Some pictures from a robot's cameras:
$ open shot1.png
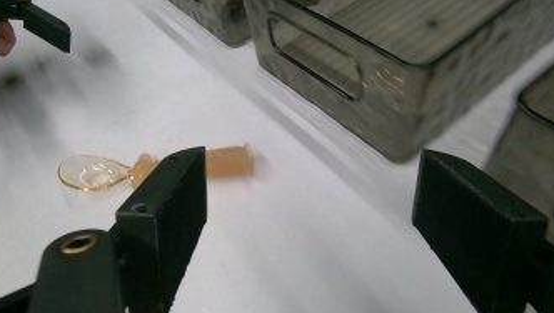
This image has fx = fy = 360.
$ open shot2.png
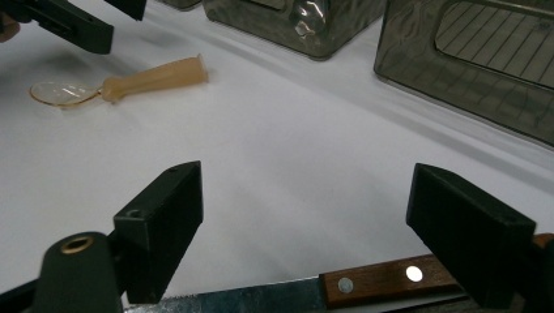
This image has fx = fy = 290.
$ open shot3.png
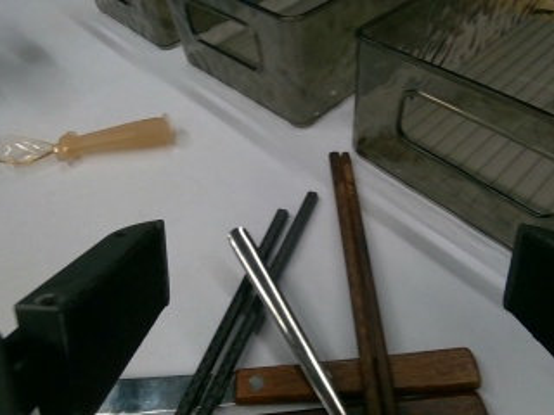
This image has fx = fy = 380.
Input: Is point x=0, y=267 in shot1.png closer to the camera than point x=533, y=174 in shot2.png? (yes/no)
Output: no
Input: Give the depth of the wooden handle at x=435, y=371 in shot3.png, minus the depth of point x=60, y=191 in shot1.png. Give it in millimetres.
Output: -107 millimeters
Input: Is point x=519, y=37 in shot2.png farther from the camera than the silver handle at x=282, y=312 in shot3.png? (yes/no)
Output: yes
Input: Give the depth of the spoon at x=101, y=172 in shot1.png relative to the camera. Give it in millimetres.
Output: 256 millimeters
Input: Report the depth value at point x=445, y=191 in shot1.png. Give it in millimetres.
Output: 88 millimeters
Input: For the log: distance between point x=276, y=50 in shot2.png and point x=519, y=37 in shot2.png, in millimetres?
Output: 187 millimeters
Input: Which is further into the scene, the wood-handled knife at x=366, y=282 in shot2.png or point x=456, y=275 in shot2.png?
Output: the wood-handled knife at x=366, y=282 in shot2.png
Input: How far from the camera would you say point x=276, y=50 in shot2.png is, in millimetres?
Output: 239 millimeters
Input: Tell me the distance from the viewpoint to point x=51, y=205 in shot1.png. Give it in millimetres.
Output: 245 millimeters
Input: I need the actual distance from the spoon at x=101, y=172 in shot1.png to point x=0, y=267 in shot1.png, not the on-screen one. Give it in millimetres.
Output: 80 millimeters
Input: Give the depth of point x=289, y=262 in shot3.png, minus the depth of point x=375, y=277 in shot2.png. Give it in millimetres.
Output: 82 millimeters
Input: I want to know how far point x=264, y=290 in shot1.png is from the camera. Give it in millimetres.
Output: 188 millimeters
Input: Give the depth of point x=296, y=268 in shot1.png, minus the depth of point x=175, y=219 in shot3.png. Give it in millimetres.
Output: -32 millimeters
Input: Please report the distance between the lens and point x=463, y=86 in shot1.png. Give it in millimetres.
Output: 200 millimeters
